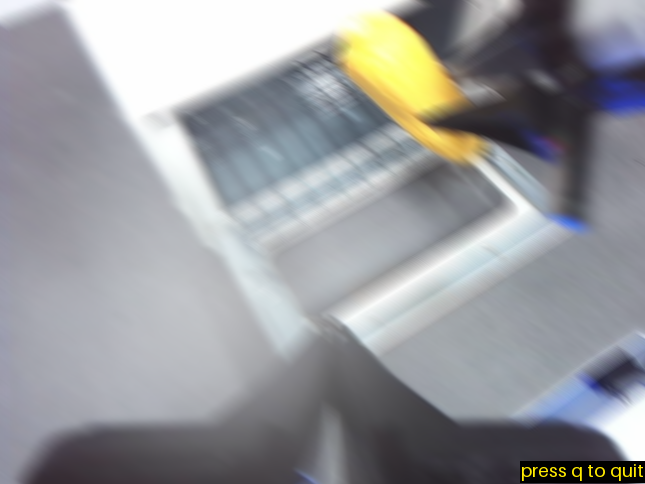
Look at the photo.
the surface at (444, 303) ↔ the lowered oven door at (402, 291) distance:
3.5 centimeters
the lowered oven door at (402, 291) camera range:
38.4 centimeters
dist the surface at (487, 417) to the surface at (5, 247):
49.3 centimeters
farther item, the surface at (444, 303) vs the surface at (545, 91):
the surface at (444, 303)
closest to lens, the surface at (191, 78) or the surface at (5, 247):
the surface at (191, 78)
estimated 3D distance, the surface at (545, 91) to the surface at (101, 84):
53.4 centimeters
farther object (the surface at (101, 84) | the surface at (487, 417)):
the surface at (101, 84)
